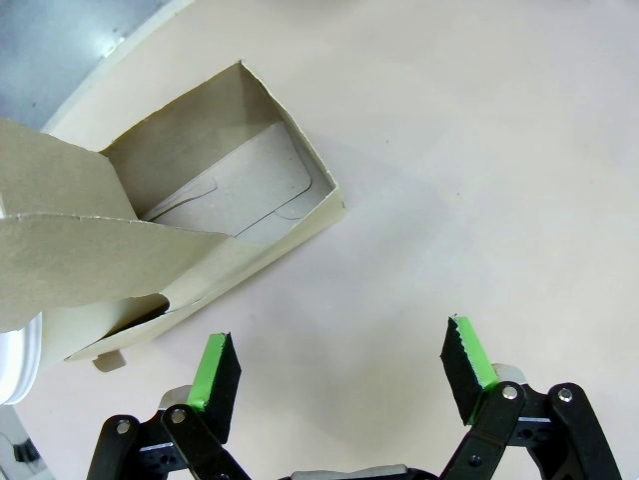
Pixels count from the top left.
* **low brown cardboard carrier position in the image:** (x=231, y=210)
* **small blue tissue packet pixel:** small blue tissue packet not visible
